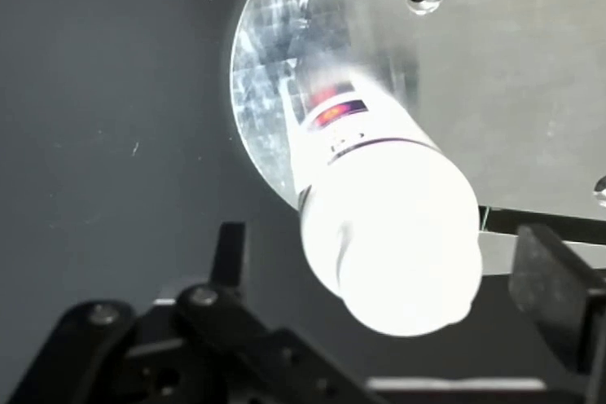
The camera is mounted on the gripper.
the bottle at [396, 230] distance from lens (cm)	16.5
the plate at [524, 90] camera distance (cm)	24.6
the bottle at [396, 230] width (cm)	5.3
